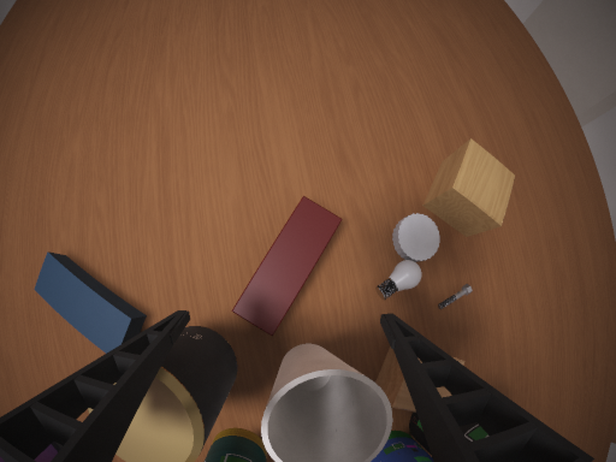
Prompt: From this vantage point, how far off is the can near (182,400)? (Unit: centimeters)
Response: 10.4

Prompt: Between the bolt near (456,296) and the cup near (324,410), which is at greater depth?
Response: bolt

Prompt: depth from camera for the block near (286,266)
(Unit: centimeters)
Response: 21.9

